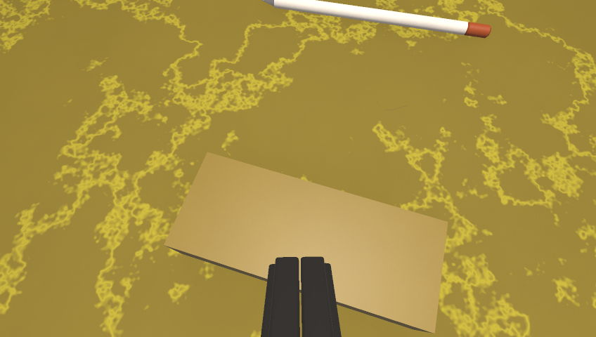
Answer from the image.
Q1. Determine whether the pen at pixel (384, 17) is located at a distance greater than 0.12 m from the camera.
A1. yep

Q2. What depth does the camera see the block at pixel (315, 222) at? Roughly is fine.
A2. 0.12 m

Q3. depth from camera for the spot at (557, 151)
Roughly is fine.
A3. 0.16 m

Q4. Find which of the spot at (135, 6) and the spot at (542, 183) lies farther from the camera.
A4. the spot at (135, 6)

